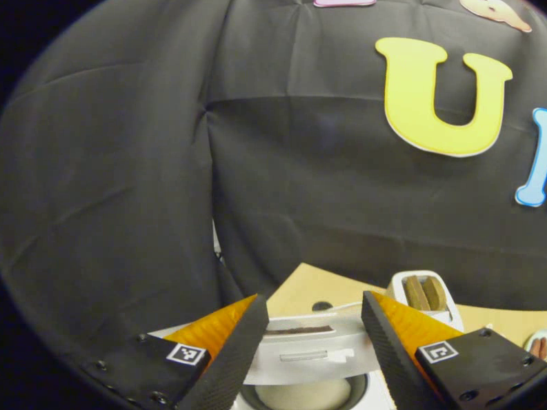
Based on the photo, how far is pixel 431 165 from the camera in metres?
0.42

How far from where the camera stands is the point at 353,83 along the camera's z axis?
43.7 cm

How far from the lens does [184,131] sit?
624 millimetres

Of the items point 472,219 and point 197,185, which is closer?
point 472,219

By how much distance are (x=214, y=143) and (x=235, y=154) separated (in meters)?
0.10

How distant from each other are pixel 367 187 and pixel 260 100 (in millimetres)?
413

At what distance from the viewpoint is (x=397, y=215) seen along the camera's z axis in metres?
0.52

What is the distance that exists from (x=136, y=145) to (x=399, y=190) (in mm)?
738

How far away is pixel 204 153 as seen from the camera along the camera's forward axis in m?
0.70

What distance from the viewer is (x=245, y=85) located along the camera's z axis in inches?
22.49

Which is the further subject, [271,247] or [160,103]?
[271,247]

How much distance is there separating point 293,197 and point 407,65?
0.53 metres

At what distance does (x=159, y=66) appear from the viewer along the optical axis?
469mm

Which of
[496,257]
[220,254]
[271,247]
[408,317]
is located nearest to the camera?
[408,317]

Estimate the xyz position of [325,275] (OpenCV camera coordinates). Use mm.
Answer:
(168, 273, 689)

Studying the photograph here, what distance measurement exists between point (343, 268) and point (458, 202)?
0.43 meters

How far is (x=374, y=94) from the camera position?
0.42 metres

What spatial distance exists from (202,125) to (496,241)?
3.333 ft

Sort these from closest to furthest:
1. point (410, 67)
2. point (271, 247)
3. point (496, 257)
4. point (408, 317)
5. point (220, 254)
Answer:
point (408, 317), point (410, 67), point (496, 257), point (271, 247), point (220, 254)

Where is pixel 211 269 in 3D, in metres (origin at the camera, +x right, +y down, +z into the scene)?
(-0.264, 0.298, 0.854)

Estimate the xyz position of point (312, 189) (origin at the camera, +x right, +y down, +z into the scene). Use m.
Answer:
(0.109, -0.051, 0.616)

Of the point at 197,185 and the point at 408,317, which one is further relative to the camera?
the point at 197,185

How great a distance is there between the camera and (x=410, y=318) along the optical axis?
0.300 feet
